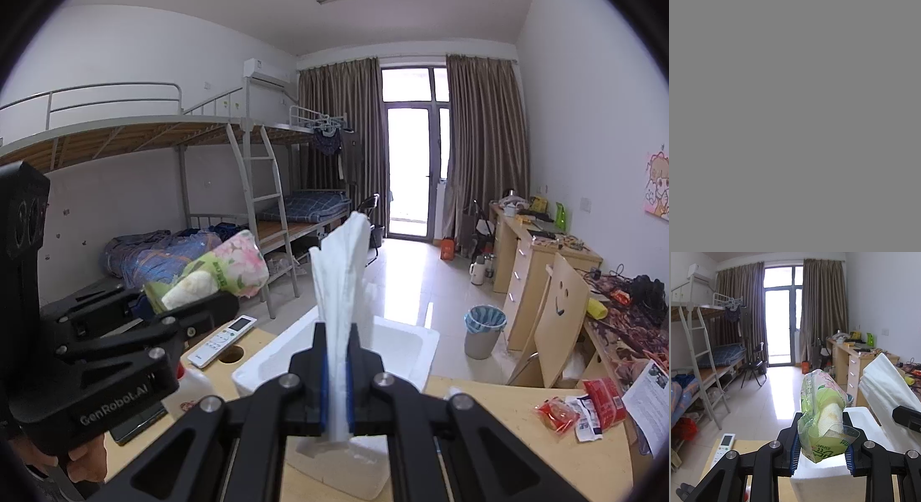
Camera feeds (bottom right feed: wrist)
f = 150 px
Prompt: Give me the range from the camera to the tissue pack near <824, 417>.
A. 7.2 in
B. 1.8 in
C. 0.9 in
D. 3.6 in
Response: D.

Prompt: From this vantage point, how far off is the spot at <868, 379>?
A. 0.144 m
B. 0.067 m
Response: A.

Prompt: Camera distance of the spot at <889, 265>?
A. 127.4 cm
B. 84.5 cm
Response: A.

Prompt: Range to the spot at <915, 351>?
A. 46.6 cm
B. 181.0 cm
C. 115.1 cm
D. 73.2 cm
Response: C.

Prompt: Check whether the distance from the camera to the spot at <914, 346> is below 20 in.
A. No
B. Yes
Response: A.

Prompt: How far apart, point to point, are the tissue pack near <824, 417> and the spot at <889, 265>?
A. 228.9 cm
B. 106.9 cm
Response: A.

